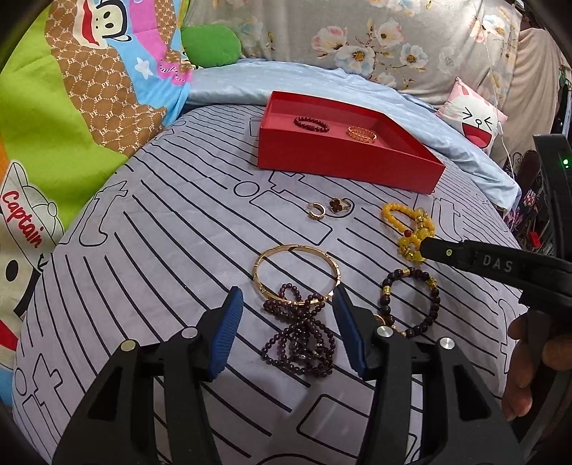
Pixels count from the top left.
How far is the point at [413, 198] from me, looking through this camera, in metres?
Measured from the camera, the point at [413, 198] is 0.247m away.
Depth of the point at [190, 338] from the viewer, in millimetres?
From the viewpoint of this photo, the point at [190, 338] is 70mm away.
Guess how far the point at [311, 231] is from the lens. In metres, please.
The camera is separated from the point at [311, 231] by 0.186m.
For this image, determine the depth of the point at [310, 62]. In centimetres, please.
Along the camera's viewing axis, the point at [310, 62] is 91.6cm out.
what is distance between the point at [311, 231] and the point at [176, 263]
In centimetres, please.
In the real scene, the point at [311, 231] and the point at [176, 263] are separated by 11.2cm, point to point.
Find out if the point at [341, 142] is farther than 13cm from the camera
yes
